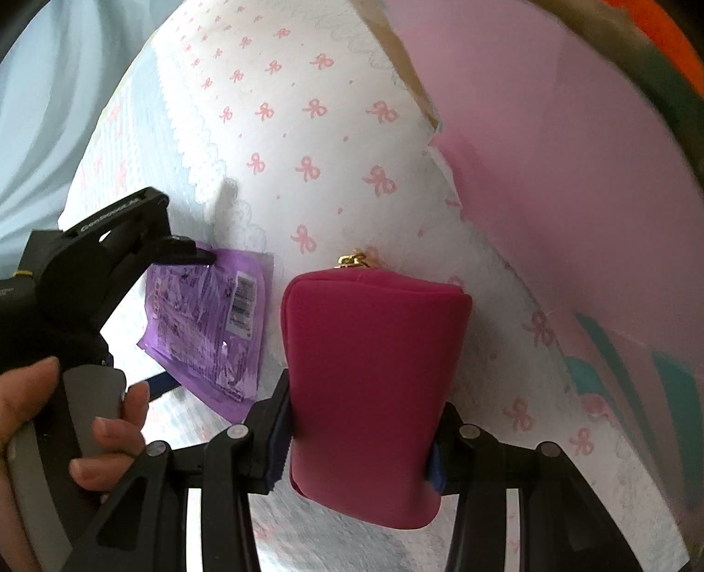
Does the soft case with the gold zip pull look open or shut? It looks shut.
What's the distance to the magenta soft zip pouch at 373,387 from the camera position? Tell me briefly. Estimated at 7.9 centimetres.
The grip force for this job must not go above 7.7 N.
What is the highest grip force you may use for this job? The highest grip force you may use is 7.7 N.
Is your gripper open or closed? Your gripper is partly open, with its jaws apart on either side of an object.
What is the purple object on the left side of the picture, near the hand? It is a shiny purple plastic packet with a barcode on it.
Along the viewing direction, how far away is point 192,398? Tell me briefly. Its depth is about 19.2 centimetres.
